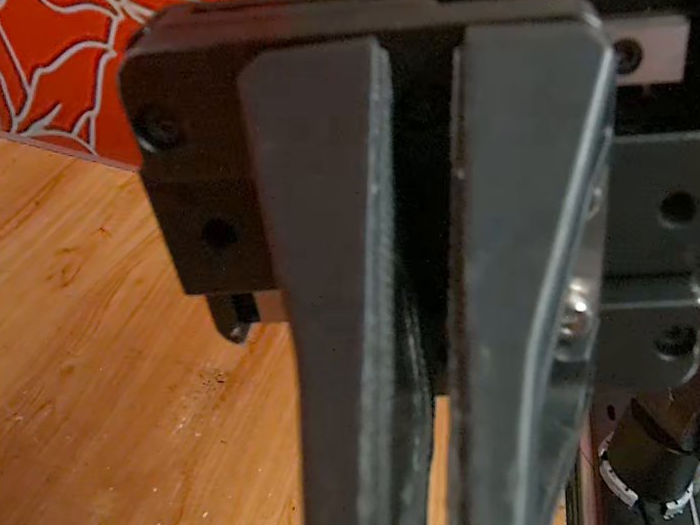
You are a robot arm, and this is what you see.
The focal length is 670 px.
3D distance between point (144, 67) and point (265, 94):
2.3 centimeters
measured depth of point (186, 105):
10.5 centimeters
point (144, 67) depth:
10.3 centimeters
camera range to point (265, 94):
9.1 centimeters
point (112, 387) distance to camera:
50.7 centimeters
